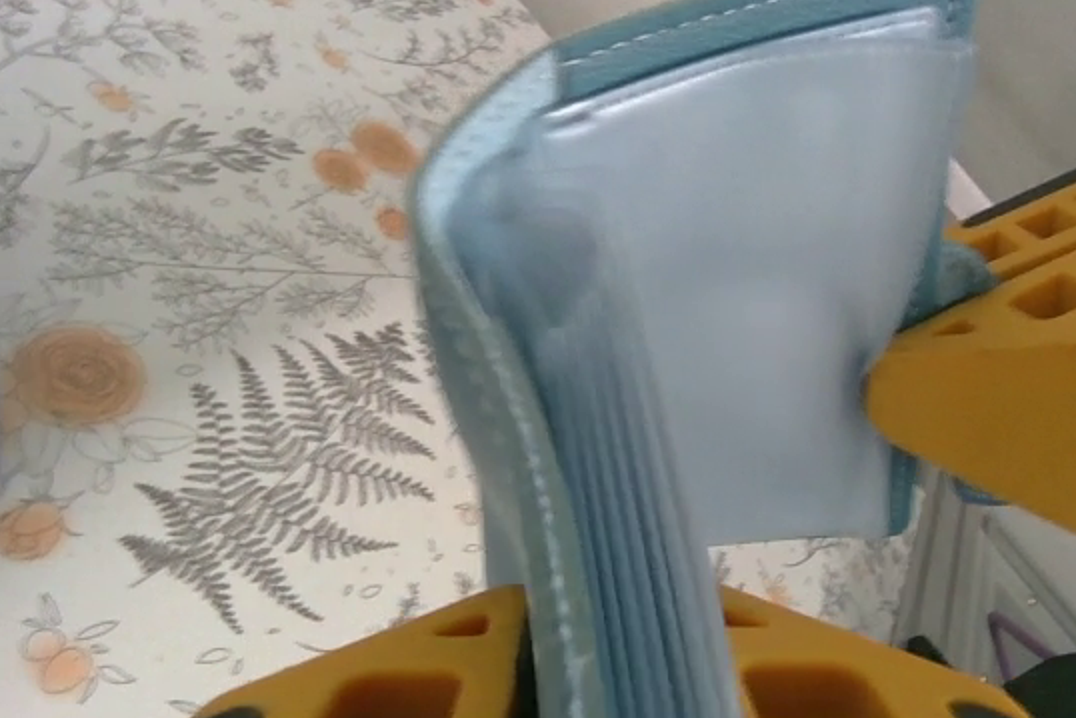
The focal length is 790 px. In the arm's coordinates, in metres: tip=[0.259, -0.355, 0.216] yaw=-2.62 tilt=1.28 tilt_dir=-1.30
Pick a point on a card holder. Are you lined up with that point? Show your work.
Card holder: pixel (757, 249)
Spot straight below the gripper: below the picture
Gap right in the picture ≈ 0.008 m
Gap up in the picture ≈ 0.048 m
Picture right, in the arm's axes = (cos(yaw), sin(yaw)) = (cos(-2.62), sin(-2.62)) = (-0.867, -0.498)
Picture up, in the arm's axes = (-sin(yaw), cos(yaw)) = (0.498, -0.867)
Move = gap right * picture right + gap up * picture up = 0.008 * (-0.867, -0.498) + 0.048 * (0.498, -0.867) = (0.017, -0.046) m
New position = tip + move = (0.259, -0.355) + (0.017, -0.046) = (0.276, -0.401) m
Distance to move = sqrt(0.017^2 + (-0.046)^2) = 0.049 m
Lined up (within 0.02 m)? 0.049 >= 0.02, so no
